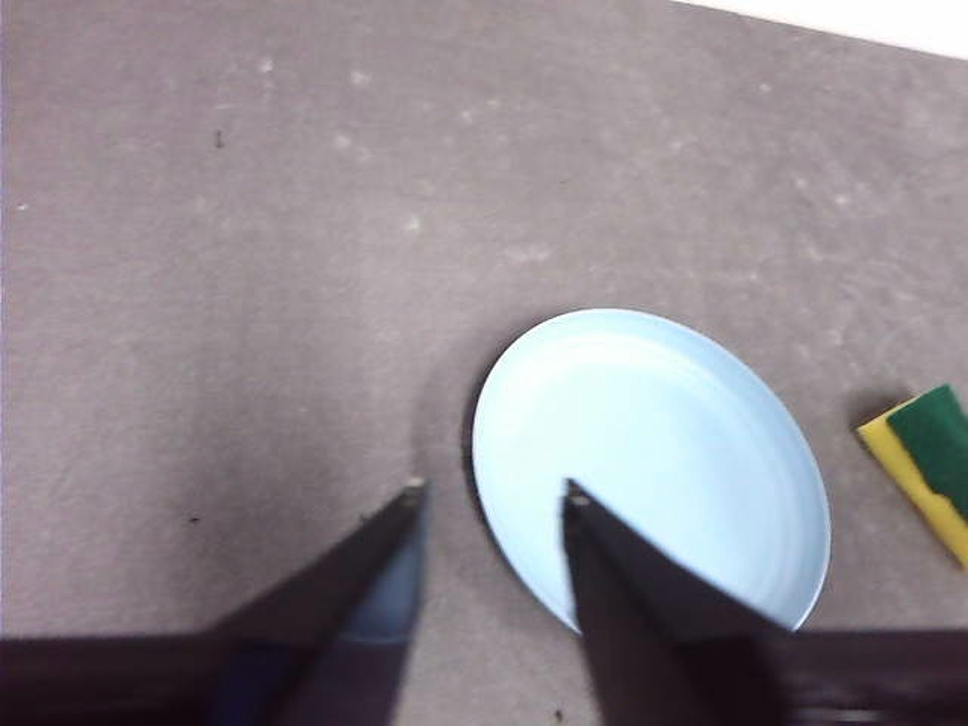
Q1. How far sideways must you move the gripper to be aligned with the plate at column 620, row 401? Measure in inches.
A1. I'd say 3 inches right.

Q2. How far forward is the yellow sponge at column 879, row 437, measured from the fingertips along where the gripper points? Measure in inches.
A2. 11 inches or so.

Q3. how much further does the gripper need to advance to be level with the plate at column 620, row 401
Measure in inches.
A3. Close to 10 inches.

Q4. Lateral offset, tool tip to the yellow sponge at column 879, row 437? Measure in inches.
A4. About 10 inches right.

